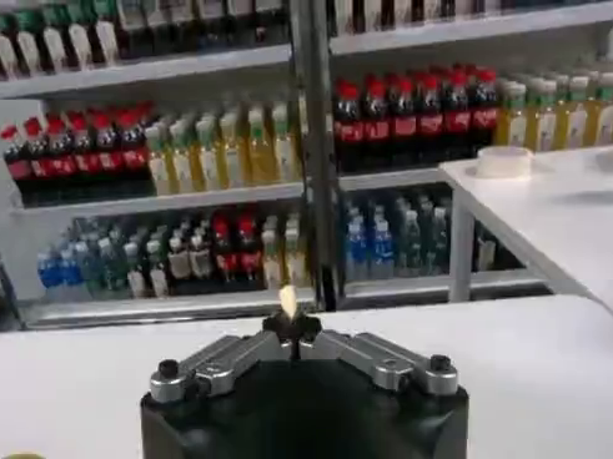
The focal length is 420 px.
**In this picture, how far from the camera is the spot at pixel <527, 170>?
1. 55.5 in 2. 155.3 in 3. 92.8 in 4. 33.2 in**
4. 33.2 in

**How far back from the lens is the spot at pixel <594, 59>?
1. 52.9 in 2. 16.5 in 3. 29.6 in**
1. 52.9 in

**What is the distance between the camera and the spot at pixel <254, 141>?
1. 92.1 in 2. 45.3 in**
2. 45.3 in

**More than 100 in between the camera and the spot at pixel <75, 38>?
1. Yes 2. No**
2. No

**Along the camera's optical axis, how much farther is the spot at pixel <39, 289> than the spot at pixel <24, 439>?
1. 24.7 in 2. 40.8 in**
2. 40.8 in

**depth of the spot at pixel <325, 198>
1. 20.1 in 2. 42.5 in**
2. 42.5 in

